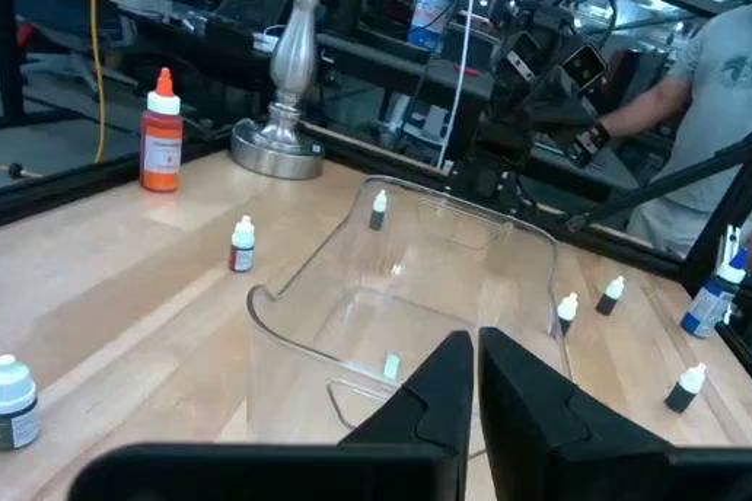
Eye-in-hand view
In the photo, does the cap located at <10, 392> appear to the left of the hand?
Yes
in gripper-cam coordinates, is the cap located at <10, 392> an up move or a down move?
down
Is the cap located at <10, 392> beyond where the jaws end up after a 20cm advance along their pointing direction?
No
